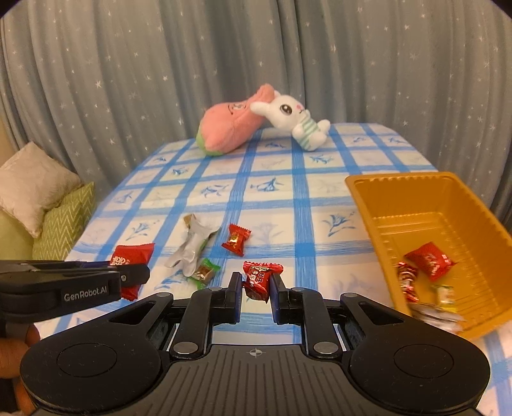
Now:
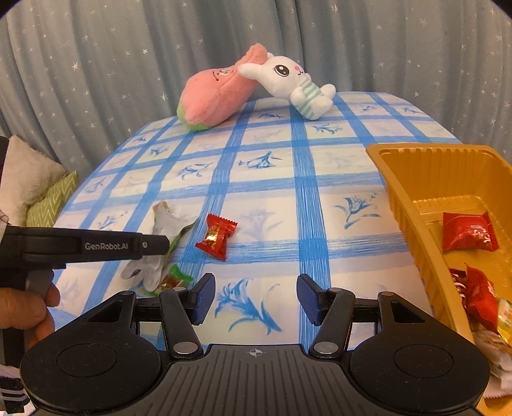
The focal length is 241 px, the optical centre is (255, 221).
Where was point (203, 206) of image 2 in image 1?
[224, 219]
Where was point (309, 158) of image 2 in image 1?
[305, 184]
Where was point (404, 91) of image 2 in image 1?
[394, 120]
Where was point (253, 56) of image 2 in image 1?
[263, 95]
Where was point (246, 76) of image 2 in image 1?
[257, 112]
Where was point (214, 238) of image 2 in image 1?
[235, 241]
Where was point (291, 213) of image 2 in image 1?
[290, 225]
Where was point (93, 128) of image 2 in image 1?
[112, 144]
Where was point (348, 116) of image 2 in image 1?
[340, 147]
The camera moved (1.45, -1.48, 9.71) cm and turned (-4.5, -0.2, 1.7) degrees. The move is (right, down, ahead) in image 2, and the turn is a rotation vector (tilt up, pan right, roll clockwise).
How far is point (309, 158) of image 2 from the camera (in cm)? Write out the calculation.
In image 1: (305, 184)
Lens distortion: small
Without the rotation = (305, 184) rotated by (4.5, 0.2, -1.7) degrees = (305, 163)
Disparity in y = 163 - 158 = 5 px, too small to triangulate
Estimated depth: about 33.6 cm
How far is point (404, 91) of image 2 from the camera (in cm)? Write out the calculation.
In image 1: (394, 120)
Lens distortion: too large to triangulate
Estimated depth: about 58.1 cm
